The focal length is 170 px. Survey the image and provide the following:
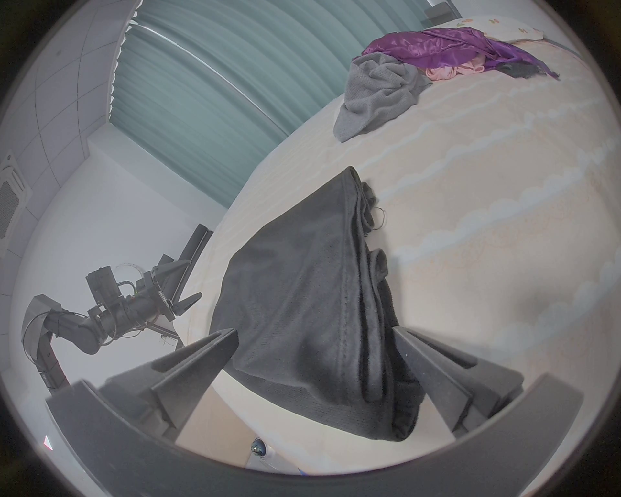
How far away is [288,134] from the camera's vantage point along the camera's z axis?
1420 mm

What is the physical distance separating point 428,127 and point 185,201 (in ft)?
9.065

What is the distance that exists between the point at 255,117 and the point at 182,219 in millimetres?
1730

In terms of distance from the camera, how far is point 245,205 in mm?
669

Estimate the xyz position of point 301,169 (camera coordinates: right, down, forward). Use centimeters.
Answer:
(-2.2, -19.7, 39.2)

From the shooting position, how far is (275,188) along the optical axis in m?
0.461

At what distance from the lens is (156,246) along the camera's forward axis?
1.739 metres

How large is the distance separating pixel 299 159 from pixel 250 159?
159.3cm

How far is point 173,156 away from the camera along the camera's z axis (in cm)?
170.9

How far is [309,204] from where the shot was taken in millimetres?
191

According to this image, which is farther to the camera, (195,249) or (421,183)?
(195,249)

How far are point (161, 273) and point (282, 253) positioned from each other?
0.232m

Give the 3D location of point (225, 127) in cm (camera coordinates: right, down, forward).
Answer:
(-88.9, -126.4, 140.2)

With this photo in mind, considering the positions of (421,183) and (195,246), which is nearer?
(421,183)

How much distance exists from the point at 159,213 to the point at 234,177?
47.44 inches

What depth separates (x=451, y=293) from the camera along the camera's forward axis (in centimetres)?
7.9

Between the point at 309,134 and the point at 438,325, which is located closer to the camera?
the point at 438,325

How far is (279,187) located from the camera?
43.6 cm

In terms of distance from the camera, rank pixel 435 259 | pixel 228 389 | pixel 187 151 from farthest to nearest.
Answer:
pixel 187 151 > pixel 228 389 > pixel 435 259

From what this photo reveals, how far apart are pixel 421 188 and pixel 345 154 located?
181 millimetres

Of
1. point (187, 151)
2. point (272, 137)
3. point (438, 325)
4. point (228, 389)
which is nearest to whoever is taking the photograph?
point (438, 325)

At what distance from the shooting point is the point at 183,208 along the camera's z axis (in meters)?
2.005

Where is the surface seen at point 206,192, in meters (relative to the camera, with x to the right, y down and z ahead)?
(-1.593, -0.872, 2.253)
